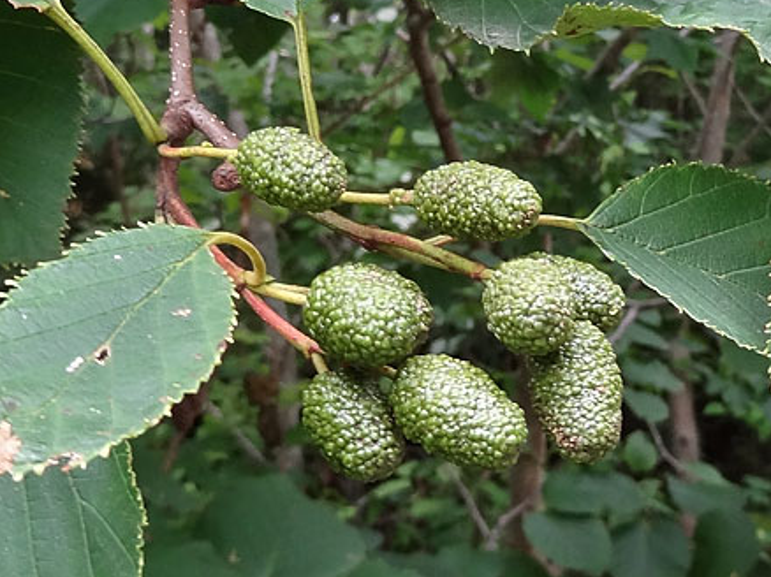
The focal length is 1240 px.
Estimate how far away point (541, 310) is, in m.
0.145
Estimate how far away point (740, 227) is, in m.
0.163
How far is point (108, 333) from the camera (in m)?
0.133
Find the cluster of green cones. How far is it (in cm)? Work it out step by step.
Pixel: (400, 322)
Opposite edges: (231, 157), (611, 445)
Apparent size = sqrt((611 - 231)**2 + (445 - 157)**2) = 477 px
Physical size ~ 5.6 cm
Distance from the camera = focal length * physical size / apparent size = 1240 * 5.6 / 477 = 14.6 cm
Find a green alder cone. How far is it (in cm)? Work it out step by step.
Pixel: (458, 410)
Opposite edges: (398, 375), (520, 451)
Apparent size = sqrt((520 - 398)**2 + (451 - 375)**2) = 144 px
Physical size ~ 1.6 cm
Distance from the camera = focal length * physical size / apparent size = 1240 * 1.6 / 144 = 13.8 cm
